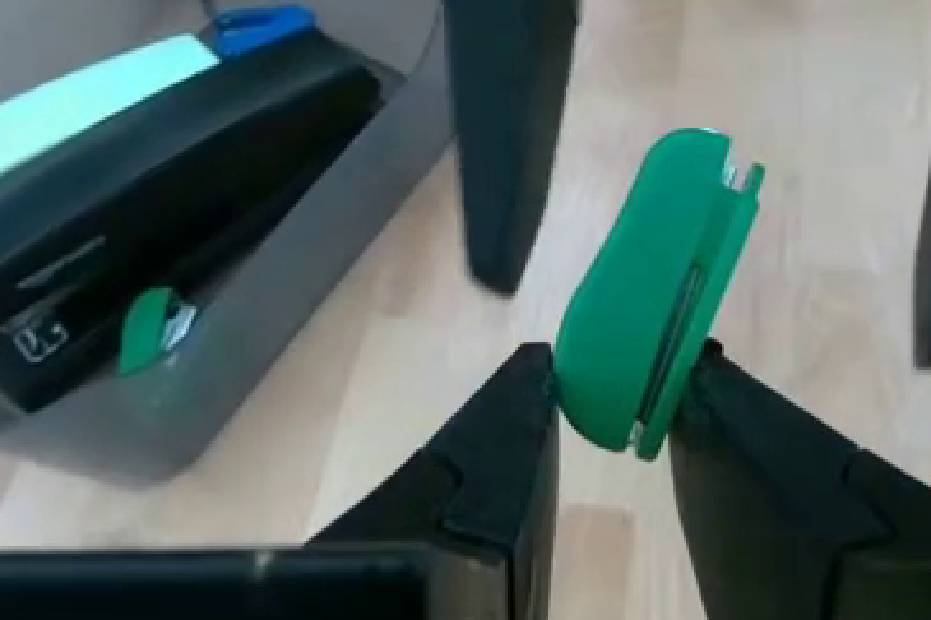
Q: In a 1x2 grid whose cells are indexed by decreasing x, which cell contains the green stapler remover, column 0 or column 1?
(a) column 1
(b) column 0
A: b
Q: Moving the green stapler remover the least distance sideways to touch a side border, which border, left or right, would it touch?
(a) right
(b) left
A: a
